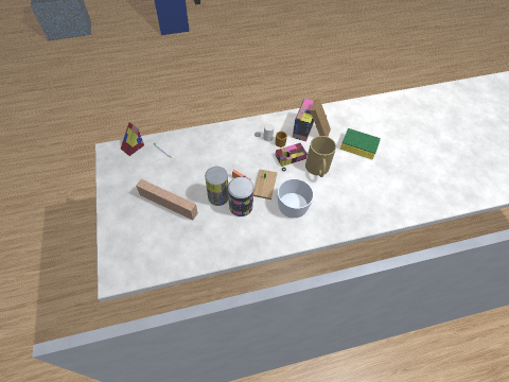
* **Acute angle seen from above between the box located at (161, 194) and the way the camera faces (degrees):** 66°
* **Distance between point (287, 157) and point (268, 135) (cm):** 11.3cm
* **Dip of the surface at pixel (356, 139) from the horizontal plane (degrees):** 0°
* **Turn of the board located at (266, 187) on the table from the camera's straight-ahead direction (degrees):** 10°
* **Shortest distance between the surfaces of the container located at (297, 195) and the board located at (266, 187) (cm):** 2.2cm
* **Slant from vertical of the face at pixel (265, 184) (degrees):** 90°
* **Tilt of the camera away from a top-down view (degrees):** 34°
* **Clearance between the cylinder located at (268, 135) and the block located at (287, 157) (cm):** 6.5cm
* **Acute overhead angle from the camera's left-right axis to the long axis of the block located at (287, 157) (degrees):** 22°
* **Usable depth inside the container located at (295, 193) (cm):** 6.6cm
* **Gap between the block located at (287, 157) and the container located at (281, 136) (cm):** 2.4cm
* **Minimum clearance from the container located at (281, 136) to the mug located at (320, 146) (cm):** 9.6cm
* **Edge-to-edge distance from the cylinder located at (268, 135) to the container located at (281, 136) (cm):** 1.3cm
